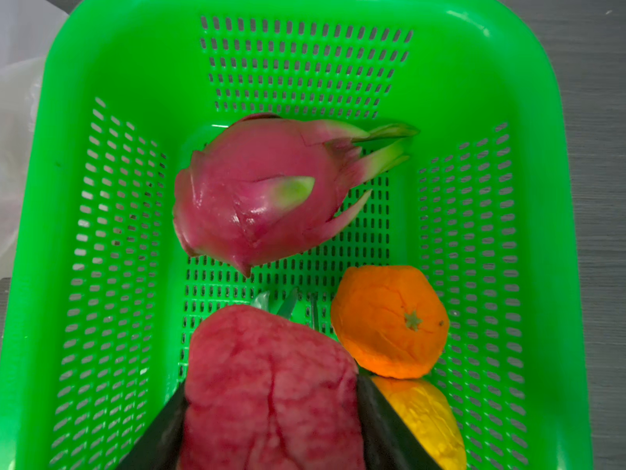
sensor-to-spot at 196,35 distance:
0.15 m
the spot at 564,144 depth (from camera):
0.15 m
the spot at 561,186 depth (from camera):
0.15 m
measured distance the spot at 561,186 to the spot at 483,302:
0.07 m
